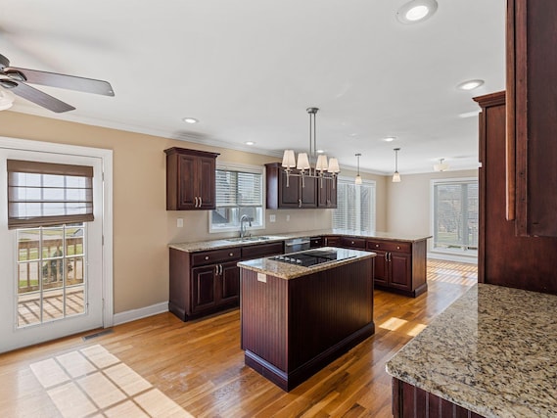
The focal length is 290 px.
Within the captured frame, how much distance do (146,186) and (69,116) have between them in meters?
1.08

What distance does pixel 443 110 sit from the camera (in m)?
3.04

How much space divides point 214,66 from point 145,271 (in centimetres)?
283

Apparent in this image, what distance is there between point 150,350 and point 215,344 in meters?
0.63

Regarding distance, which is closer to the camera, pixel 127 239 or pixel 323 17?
pixel 323 17

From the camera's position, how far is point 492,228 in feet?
5.34

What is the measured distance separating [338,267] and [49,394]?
2.51 meters

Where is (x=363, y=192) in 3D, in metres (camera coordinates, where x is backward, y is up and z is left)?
(-7.89, 0.45, -2.35)

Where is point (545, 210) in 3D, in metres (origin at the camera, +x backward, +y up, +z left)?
(-0.62, 0.00, -0.59)

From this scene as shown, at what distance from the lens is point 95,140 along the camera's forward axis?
11.4 ft

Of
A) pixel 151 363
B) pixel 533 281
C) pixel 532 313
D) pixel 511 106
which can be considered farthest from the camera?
pixel 151 363

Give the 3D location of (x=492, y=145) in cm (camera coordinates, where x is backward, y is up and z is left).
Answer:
(-157, 35, -119)

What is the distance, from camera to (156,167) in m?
3.94

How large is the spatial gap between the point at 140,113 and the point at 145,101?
43cm

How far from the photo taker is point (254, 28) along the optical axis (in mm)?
1694

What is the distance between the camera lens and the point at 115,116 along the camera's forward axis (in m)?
3.39

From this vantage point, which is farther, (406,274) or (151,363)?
(406,274)

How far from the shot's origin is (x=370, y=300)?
323 cm

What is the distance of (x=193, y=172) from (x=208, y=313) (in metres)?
1.89

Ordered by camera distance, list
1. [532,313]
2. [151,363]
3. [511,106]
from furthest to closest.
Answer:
[151,363], [532,313], [511,106]

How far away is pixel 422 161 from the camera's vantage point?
6475mm

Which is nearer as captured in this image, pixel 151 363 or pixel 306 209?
pixel 151 363

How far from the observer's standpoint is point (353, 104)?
289 centimetres
